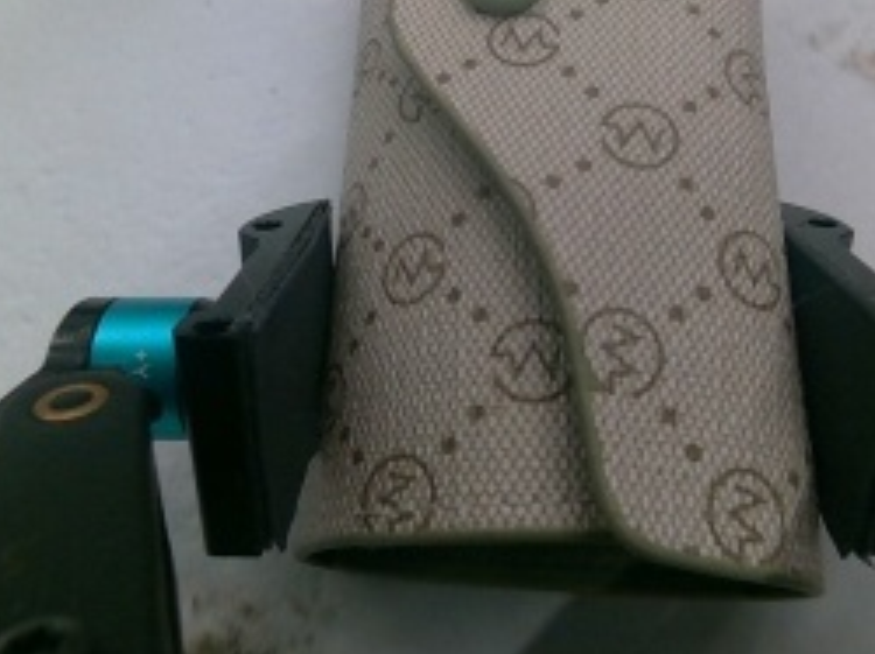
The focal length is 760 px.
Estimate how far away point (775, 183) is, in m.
0.09
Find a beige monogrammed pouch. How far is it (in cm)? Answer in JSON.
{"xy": [565, 449], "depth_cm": 7.3}
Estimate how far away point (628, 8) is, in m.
0.09
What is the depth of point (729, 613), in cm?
8.7
